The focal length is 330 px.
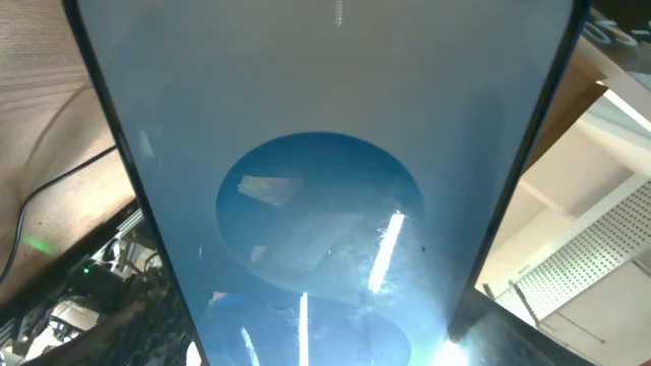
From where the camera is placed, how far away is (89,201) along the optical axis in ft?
1.566

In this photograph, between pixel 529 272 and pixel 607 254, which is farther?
pixel 529 272

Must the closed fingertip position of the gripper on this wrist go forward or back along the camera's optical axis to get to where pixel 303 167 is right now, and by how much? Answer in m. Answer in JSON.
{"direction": "back", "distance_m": 0.024}

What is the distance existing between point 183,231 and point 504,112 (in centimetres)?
7.6

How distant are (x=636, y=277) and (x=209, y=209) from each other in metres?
2.306

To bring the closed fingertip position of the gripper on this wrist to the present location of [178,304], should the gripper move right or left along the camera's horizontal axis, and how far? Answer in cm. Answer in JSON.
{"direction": "left", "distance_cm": 4.1}

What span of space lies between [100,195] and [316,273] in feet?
1.754

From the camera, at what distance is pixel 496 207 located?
0.245 feet

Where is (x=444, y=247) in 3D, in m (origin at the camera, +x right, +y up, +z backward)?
(0.029, -0.016, -0.082)

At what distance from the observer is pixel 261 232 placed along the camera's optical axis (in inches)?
3.19

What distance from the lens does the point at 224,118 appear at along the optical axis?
0.067 meters

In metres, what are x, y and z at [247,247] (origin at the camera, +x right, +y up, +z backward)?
(-0.020, -0.016, -0.083)

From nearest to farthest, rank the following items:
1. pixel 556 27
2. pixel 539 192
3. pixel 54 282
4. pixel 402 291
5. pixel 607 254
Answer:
pixel 556 27 < pixel 402 291 < pixel 54 282 < pixel 607 254 < pixel 539 192

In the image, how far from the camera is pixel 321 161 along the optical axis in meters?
0.071

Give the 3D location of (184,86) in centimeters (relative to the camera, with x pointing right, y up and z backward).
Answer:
(-2.8, 1.9, -6.4)

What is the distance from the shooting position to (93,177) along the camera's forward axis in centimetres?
44.4

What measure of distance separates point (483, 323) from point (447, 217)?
0.031 meters

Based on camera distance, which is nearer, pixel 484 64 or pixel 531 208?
pixel 484 64

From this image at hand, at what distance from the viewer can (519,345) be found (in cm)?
6.9

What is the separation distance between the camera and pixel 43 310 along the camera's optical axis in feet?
1.505

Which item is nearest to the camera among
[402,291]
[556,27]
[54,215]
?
[556,27]

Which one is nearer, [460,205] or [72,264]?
[460,205]

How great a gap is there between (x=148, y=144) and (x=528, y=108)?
78mm

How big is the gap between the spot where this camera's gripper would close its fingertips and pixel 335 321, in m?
0.007

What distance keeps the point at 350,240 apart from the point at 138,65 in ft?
0.193

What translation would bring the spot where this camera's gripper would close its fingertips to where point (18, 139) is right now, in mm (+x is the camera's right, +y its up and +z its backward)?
(-263, 72, -185)

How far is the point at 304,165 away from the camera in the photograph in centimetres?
7.1
